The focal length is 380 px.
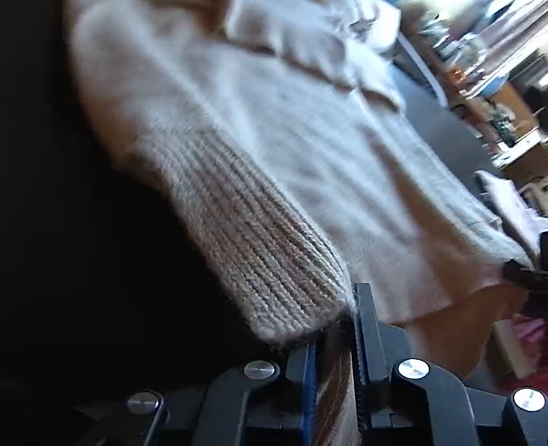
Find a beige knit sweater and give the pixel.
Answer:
[275,108]

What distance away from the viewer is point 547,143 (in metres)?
2.74

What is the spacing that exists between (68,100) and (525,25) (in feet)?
7.90

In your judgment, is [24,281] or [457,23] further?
[457,23]

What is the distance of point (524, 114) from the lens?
220.2 centimetres

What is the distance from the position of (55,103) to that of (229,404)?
7.52 inches

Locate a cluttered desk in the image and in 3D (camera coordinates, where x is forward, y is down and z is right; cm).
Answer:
(472, 65), at (162.2, -80.0, 99.1)

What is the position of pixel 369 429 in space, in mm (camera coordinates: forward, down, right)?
(68, 42, 18)

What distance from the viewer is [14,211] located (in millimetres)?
145

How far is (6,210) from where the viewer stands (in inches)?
5.61

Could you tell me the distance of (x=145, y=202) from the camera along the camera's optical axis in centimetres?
19.5

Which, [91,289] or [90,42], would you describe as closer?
[91,289]

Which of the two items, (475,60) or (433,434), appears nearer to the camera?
(433,434)

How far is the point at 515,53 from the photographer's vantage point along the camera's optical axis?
177.8 cm

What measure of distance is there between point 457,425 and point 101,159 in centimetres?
19.6

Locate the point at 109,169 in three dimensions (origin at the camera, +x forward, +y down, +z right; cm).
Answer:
(19.0, -2.7, -8.9)

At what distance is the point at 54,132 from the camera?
176 mm

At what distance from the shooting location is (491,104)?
6.663ft
